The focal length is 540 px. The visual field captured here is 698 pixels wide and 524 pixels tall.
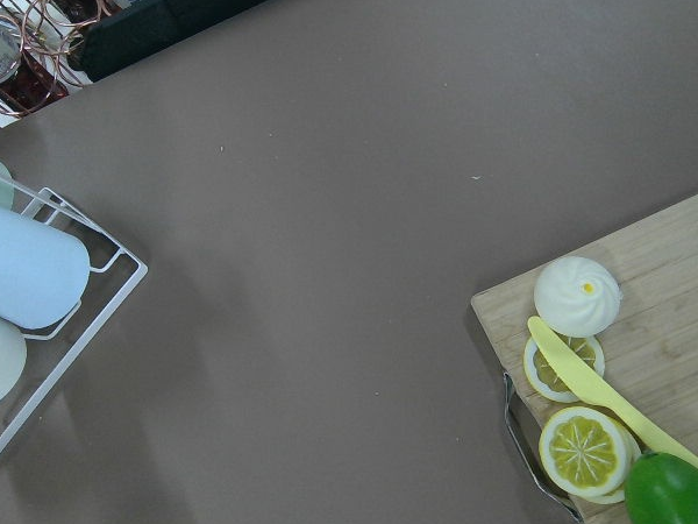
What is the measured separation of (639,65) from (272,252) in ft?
1.19

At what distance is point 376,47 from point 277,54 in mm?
96

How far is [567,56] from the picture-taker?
19.18 inches

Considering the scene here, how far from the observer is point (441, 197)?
1.534ft

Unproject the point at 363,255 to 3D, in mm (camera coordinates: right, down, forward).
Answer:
(12, -5, 462)

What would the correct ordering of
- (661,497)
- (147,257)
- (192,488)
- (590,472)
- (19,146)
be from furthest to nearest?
1. (19,146)
2. (147,257)
3. (192,488)
4. (590,472)
5. (661,497)

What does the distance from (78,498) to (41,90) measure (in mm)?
434

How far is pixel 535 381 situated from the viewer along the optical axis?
1.314 ft

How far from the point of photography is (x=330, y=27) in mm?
524

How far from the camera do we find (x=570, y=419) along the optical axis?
0.38 m

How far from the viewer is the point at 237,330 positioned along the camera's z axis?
18.06 inches

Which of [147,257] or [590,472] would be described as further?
[147,257]

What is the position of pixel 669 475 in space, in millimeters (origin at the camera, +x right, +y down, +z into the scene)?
(201, 134, 339)

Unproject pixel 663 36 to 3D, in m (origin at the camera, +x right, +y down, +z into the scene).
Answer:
(0.280, -0.200, 0.481)

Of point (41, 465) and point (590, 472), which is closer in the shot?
point (590, 472)

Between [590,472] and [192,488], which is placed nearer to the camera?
[590,472]

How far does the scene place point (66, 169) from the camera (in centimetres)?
51.9

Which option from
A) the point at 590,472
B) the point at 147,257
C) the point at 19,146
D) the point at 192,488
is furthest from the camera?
the point at 19,146

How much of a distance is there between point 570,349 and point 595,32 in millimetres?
294

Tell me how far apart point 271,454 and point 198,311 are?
0.444 ft

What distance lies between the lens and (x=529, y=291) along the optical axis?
42.1 centimetres

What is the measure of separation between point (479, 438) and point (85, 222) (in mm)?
377

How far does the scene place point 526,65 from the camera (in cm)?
49.0
